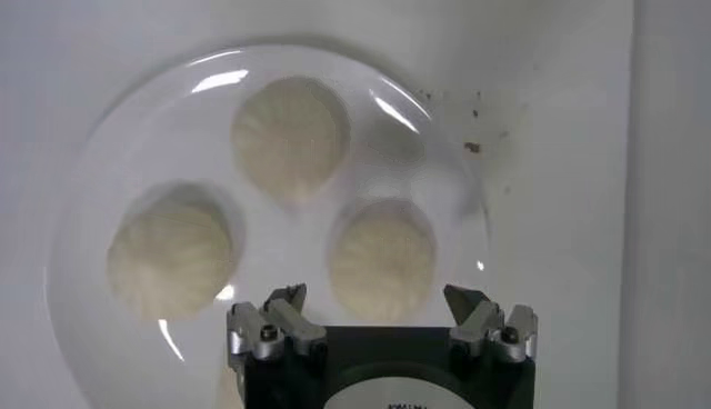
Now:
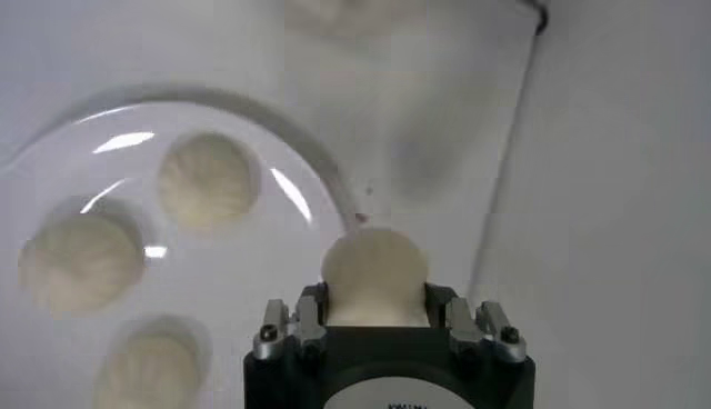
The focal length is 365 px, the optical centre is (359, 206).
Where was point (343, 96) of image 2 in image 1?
out of view
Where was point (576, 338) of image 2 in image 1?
out of view
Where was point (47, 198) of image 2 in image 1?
[117, 196]
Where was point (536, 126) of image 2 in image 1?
out of view
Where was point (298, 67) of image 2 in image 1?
out of view
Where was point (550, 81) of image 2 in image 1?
out of view
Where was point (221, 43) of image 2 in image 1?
out of view
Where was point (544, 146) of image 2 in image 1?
out of view
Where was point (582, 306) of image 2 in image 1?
out of view
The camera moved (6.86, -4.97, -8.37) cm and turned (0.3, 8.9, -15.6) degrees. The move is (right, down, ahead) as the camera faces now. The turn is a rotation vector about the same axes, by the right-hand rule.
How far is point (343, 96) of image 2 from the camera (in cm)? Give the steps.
Same point in image 1: out of view, so can't triangulate
Depth by eye ≈ 39.6 cm
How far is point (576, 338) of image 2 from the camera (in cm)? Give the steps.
Same point in image 1: out of view, so can't triangulate
Depth by eye ≈ 31.5 cm
